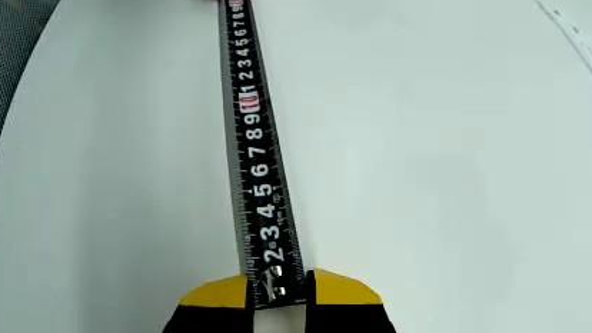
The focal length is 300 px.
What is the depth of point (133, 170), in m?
0.152
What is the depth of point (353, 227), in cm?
13.6
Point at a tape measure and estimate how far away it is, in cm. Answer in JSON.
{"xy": [265, 222], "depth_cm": 12.5}
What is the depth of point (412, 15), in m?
0.220
